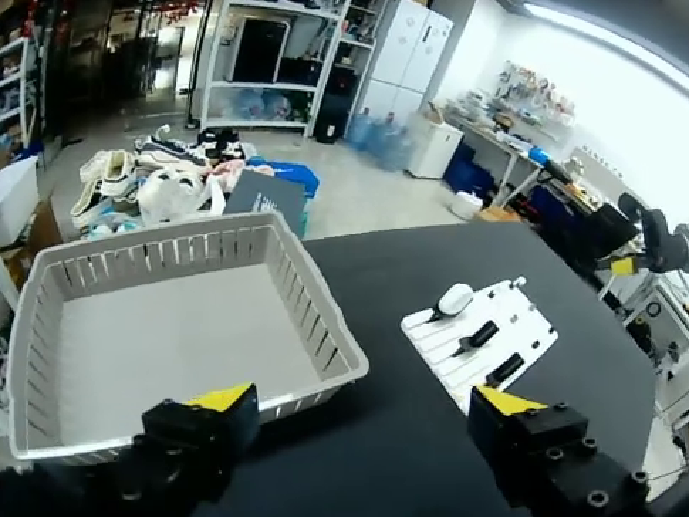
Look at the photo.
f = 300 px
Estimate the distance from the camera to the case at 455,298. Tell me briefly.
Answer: Close to 37.6 centimeters.
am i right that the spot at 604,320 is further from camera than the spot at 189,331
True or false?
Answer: true
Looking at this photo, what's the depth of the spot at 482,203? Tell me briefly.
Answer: The camera is 253.0 centimeters from the spot at 482,203.
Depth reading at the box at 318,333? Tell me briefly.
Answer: It's roughly 30.1 centimeters from the lens.
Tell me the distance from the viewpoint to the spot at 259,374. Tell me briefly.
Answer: The spot at 259,374 sits about 29.2 centimeters away.
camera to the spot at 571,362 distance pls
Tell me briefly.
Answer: I'd estimate 40.7 centimeters.
